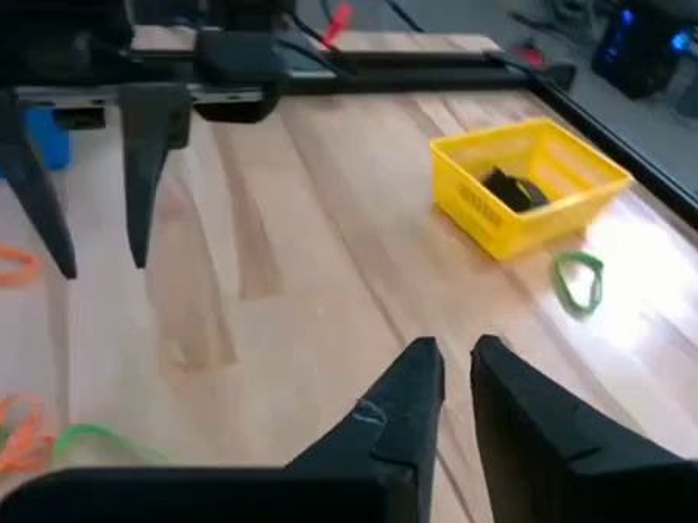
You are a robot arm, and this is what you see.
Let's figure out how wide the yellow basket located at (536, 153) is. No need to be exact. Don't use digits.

One hundred sixty-four millimetres

